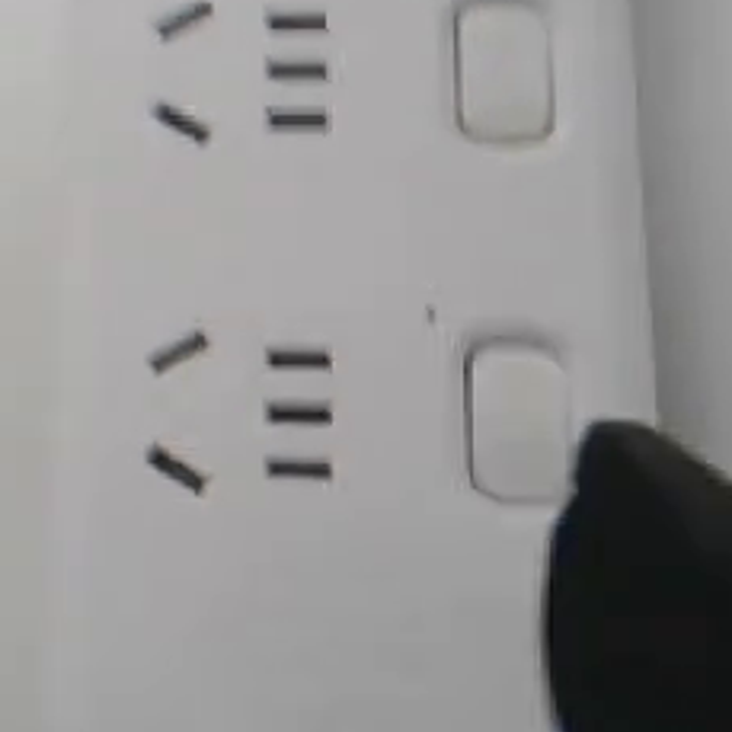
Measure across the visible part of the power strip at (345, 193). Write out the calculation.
True size ≈ 6.4 cm
Opposite edges: (78, 184), (640, 203)
Apparent size = √((640 − 78)² + (203 − 184)²) = 562 px
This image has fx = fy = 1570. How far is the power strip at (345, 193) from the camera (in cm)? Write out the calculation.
Depth = focal length × true size ÷ apparent size = 1570 × 6.4 ÷ 562 = 17.9 cm
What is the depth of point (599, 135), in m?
0.18
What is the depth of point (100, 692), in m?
0.17
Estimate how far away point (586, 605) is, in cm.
11.4
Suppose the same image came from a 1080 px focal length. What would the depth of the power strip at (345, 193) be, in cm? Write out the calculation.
Depth = focal length × true size ÷ apparent size = 1080 × 6.4 ÷ 562 = 12.3 cm
